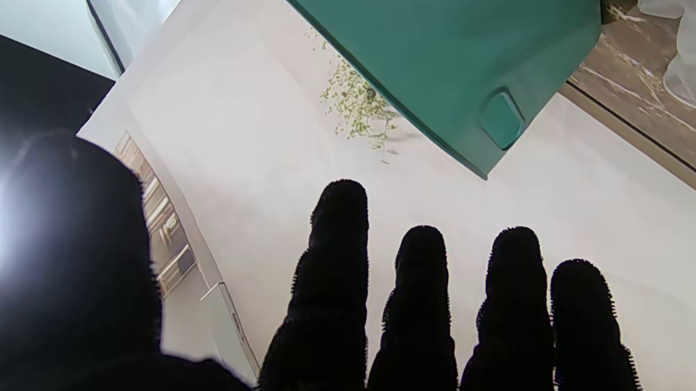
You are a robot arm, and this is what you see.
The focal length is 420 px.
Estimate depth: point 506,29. 227mm or so.
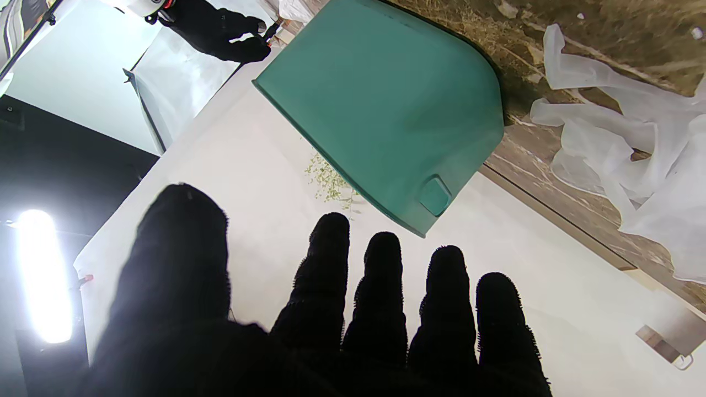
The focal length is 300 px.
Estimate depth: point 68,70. 1984mm or so.
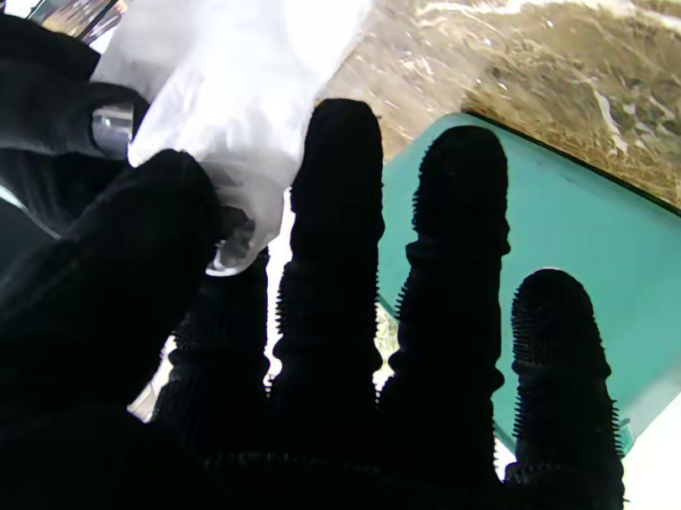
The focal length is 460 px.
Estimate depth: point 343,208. 115mm or so.
